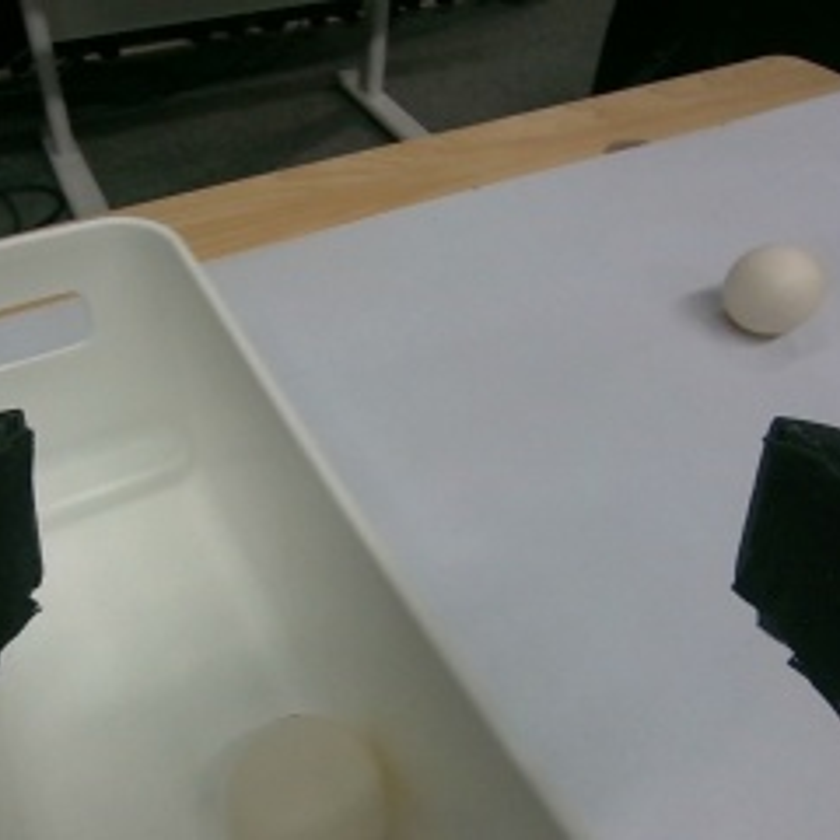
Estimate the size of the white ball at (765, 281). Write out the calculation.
Real span ~ 3.8 cm
Endpoints: (742, 258), (803, 320)
Apparent span = sqrt((803 - 742)**2 + (320 - 258)**2) = 87 px
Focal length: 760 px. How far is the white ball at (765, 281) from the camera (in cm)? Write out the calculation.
Depth = focal length * real span / apparent span = 760 * 3.8 / 87 = 33.2 cm
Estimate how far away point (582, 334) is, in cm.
34.9
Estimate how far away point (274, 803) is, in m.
0.194
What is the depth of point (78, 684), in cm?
23.1
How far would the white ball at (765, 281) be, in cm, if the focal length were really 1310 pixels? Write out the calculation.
Depth = focal length * real span / apparent span = 1310 * 3.8 / 87 = 57.2 cm
